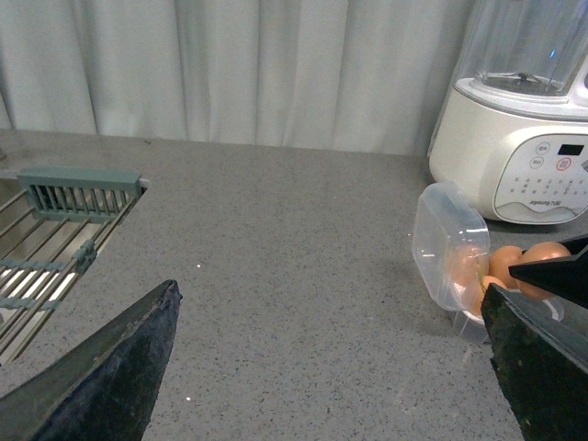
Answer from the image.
Operator: Estimate the depth separation of the surface at (32,162) relative to the surface at (47,340).
Robot: Around 31.2 cm deeper.
Operator: Estimate the depth separation of the surface at (75,48) relative to the surface at (374,234).
Robot: Around 16.1 cm deeper.
Operator: Estimate the depth separation of the surface at (205,54) relative to the surface at (149,209).
Robot: Around 13.5 cm deeper.
Operator: What is the depth value of the surface at (160,115)?
Robot: Close to 72.9 cm.
